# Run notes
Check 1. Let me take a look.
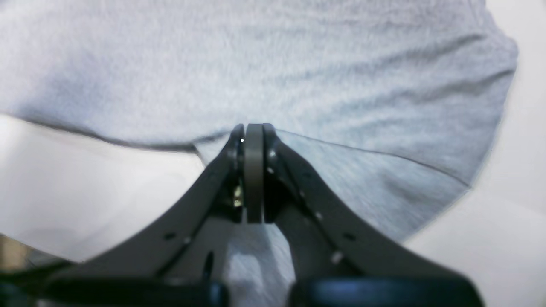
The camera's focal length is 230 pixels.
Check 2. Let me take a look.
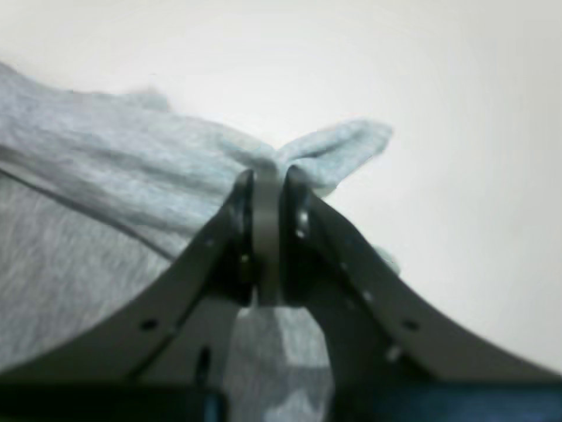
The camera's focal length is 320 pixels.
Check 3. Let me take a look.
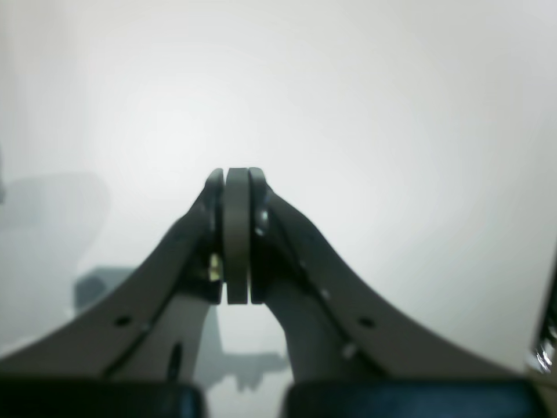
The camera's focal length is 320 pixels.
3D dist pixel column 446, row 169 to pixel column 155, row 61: 225 mm
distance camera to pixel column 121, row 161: 170 mm
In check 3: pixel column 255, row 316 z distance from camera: 202 mm
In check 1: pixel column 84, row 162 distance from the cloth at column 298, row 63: 194 mm
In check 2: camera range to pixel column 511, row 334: 222 mm
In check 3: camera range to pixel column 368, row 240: 233 mm
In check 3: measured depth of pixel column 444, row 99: 254 mm
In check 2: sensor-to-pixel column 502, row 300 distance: 222 mm
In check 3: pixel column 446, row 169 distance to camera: 258 mm
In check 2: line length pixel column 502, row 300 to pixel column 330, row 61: 208 mm
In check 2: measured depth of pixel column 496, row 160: 229 mm
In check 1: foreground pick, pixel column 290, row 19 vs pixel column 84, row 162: Pixel column 84, row 162
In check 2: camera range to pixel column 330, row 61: 215 mm
